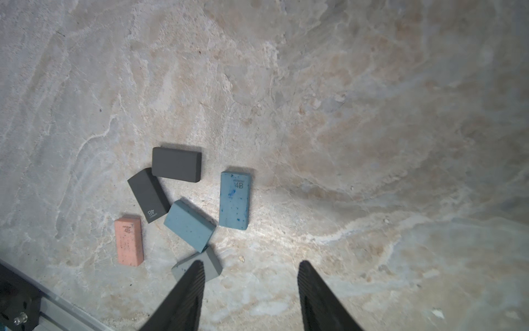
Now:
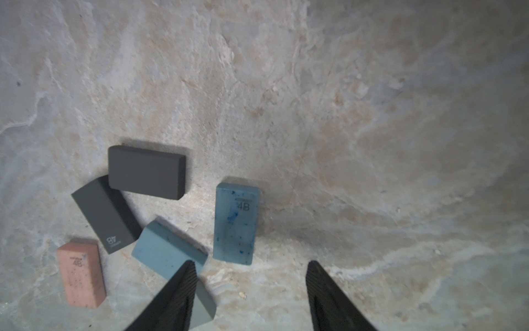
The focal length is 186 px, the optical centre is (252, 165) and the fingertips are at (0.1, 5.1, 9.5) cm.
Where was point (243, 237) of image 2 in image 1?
[240, 209]
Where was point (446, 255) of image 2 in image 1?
[393, 224]
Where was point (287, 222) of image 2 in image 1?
[271, 199]
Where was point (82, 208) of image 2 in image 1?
[133, 190]
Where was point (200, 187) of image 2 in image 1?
[211, 174]
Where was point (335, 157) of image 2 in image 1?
[302, 150]
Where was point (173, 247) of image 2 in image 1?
[191, 217]
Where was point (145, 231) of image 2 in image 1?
[173, 206]
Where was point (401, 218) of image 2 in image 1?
[355, 194]
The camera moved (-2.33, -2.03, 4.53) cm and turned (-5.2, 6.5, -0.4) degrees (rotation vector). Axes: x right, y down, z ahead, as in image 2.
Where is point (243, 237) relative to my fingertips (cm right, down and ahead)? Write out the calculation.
In image 1: (240, 209)
Lens distortion: small
Without the rotation = (240, 209) rotated by (5.2, -6.5, 0.4) degrees = (219, 192)
Shift in y = 192 - 237 = -45 px
Pixels from centre = 192 - 165 = 27 px
Depth = (focal length × move down - pixels from centre × move ahead) / shift = (186 × (-2.03) - 27 × 4.53) / (-45) = (-377.58 - 122.31) / (-45) = -499.89 / (-45) = 11.1 cm
Right of the camera ≈ -0.5 cm
Down from the camera ≈ 4.0 cm
Offset = (right, down, depth) - fingertips = (-0.5, 4.0, 11.1) - (0.1, 5.1, 9.5) = (-0.6, -1.1, 1.6) cm
Would the fingertips close on that exact spot? no
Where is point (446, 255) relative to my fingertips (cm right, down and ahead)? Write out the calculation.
In image 1: (393, 224)
Lens distortion: small
Without the rotation = (393, 224) rotated by (5.2, -6.5, 0.4) degrees = (359, 203)
Shift in x = 359 - 446 = -87 px
Pixels from centre = 359 - 252 = 107 px
Depth = (focal length × move right - pixels from centre × move ahead) / shift = (186 × (-2.33) - 107 × 4.53) / (-87) = (-433.38 - 484.71) / (-87) = -918.09 / (-87) = 10.6 cm
Right of the camera ≈ 11.1 cm
Down from the camera ≈ 4.8 cm
Offset = (right, down, depth) - fingertips = (11.1, 4.8, 10.6) - (0.1, 5.1, 9.5) = (11.0, -0.3, 1.1) cm
Would the fingertips close on that exact spot? no
